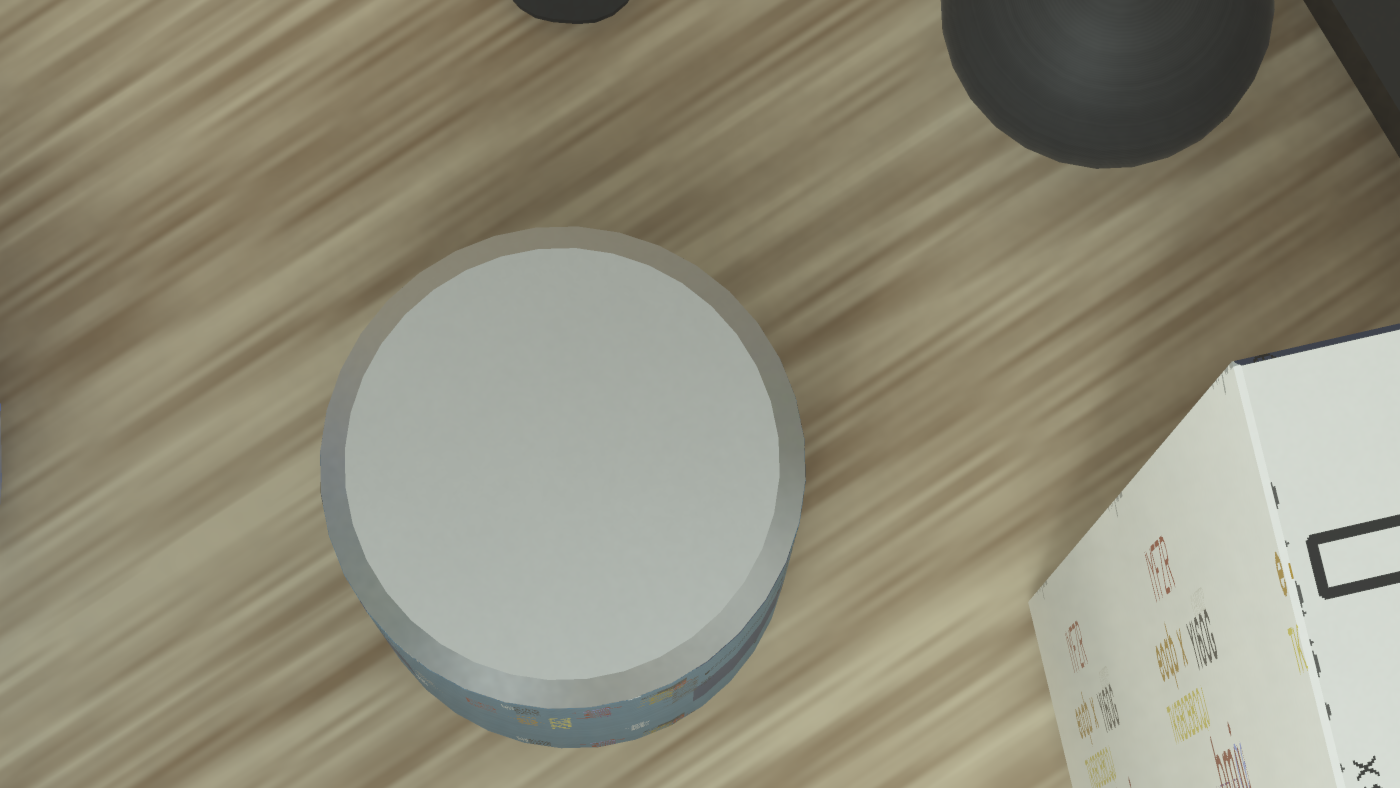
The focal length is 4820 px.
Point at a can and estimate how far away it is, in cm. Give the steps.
Location: (565, 483)
Opposite edges: (366, 611), (776, 354)
Span in pixels = sqrt((776 - 366)**2 + (611 - 354)**2) = 484 px
True span ~ 7.4 cm
Depth = focal length * true span / span in pixels = 4820 * 7.4 / 484 = 73.7 cm
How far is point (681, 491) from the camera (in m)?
0.730
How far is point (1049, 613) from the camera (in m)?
0.805
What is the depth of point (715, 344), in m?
0.733
